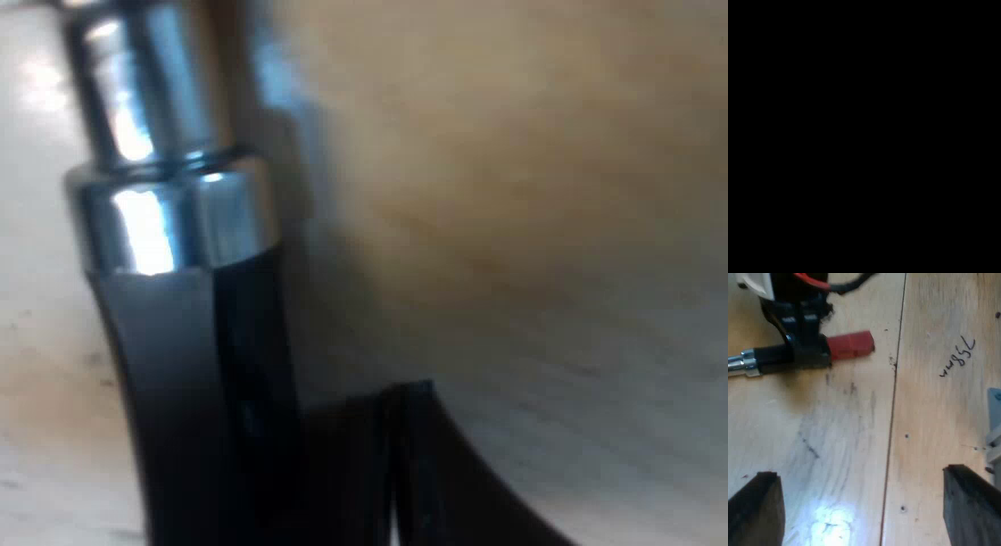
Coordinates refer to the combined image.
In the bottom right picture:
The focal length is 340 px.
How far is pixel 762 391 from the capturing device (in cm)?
33.3

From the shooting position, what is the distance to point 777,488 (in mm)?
111

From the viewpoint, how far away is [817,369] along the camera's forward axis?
35.3 centimetres

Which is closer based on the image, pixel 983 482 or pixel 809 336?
pixel 983 482

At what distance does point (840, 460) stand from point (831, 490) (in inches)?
1.14

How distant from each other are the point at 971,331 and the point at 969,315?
24 millimetres

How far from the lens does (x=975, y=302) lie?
0.43 metres

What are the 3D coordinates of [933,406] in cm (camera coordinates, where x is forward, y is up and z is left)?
(35.5, 0.3, -7.1)

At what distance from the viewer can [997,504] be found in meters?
0.09

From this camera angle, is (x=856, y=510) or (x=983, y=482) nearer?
(x=983, y=482)

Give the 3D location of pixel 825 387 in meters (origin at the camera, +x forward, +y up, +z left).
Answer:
(0.345, 0.022, 0.040)

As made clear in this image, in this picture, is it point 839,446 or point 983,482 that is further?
point 839,446

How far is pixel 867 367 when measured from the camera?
0.36m

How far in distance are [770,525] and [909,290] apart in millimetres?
375

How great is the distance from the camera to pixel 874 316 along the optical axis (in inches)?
15.61

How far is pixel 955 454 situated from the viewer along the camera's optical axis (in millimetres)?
335

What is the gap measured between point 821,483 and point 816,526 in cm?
3.7
